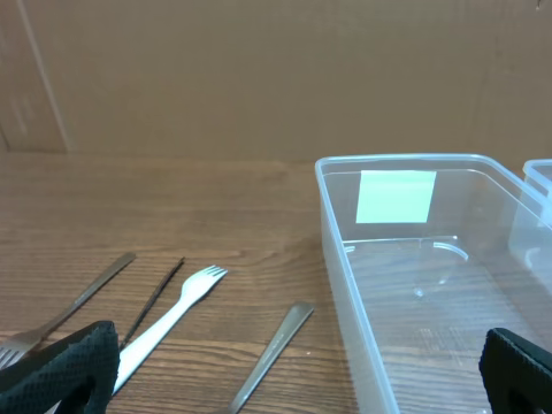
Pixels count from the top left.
To place a cup beside the metal fork @ <21, 343> on the side away from the white plastic fork @ <200, 282>, should it go left or right of the metal fork @ <21, 343> in the image?
Answer:
Left
If the picture loses rows of pixels from its bottom, does the white plastic fork @ <200, 282> outlast the white utensil handle @ <138, 350>?
Answer:
Yes
Which half, bottom or top, does the container @ <453, 266> occupy after the frame is given a three-quarter turn anticlockwise?
Answer:
Bottom
Taking max over x of the image's centre point and the metal fork @ <21, 343>, which would be picked, the centre or the object?
Answer:
The centre
To get the container @ <453, 266> out of the picture by the longest sideways route, do I slide it left or right?
Answer:
Left
As the camera sees it, are both 'the gripper isn't left of the white plastic fork @ <200, 282>' and 'the white plastic fork @ <200, 282> isn't right of the gripper' true?
Answer:
Yes
